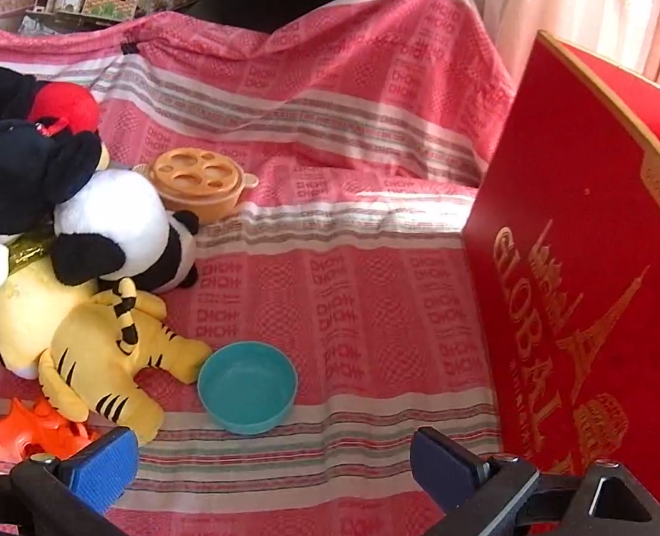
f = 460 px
depth reading for point column 191, row 215: 39.6 cm
point column 405, row 380 camera distance: 36.4 cm
viewer distance to point column 90, row 344: 29.4 cm
point column 405, row 380 to point column 191, row 215 dist: 23.0 cm
dist point column 549, row 18 to point column 231, row 411: 54.5 cm
farther object (point column 231, row 411 | point column 473, row 186): point column 473, row 186
